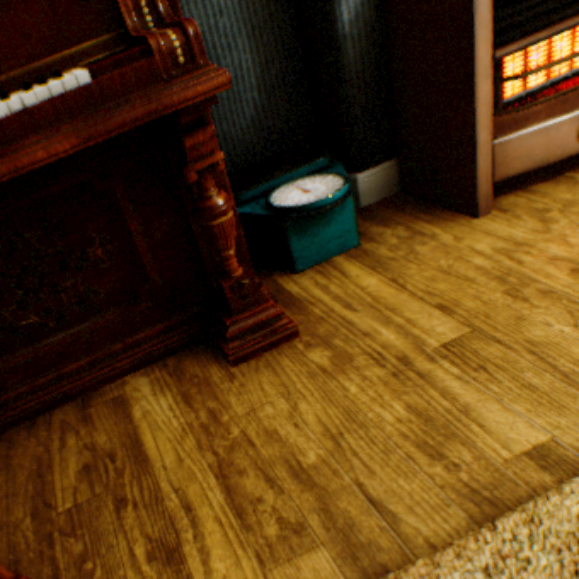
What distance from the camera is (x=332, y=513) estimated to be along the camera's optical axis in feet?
4.30

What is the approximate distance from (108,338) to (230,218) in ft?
2.14

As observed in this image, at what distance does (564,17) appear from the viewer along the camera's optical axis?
7.72 ft

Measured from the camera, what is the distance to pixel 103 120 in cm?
135

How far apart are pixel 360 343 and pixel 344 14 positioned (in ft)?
4.56

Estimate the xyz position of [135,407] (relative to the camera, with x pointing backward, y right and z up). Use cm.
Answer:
(-181, -54, -42)

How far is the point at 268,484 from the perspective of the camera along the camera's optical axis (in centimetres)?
142

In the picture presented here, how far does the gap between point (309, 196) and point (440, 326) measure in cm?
77

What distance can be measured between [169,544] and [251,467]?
309mm

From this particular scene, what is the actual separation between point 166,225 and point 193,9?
3.63 ft

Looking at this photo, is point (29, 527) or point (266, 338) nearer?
point (29, 527)

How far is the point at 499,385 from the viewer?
1.59 m

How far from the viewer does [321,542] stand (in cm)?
124

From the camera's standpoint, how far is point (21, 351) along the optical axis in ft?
6.00

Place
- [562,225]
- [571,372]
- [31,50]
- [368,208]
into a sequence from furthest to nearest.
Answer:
[368,208] > [562,225] > [571,372] > [31,50]

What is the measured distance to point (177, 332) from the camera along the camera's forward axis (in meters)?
2.05

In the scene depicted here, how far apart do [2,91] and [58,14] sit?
0.25 metres

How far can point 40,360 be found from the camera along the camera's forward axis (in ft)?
6.11

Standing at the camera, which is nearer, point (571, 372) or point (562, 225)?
point (571, 372)

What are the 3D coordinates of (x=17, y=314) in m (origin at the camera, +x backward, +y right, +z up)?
(-1.79, -0.96, -0.08)

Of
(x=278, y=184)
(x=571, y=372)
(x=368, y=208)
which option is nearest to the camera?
(x=571, y=372)

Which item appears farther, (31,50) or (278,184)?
(278,184)

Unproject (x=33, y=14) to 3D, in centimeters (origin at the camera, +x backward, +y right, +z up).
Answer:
(-144, -68, 72)
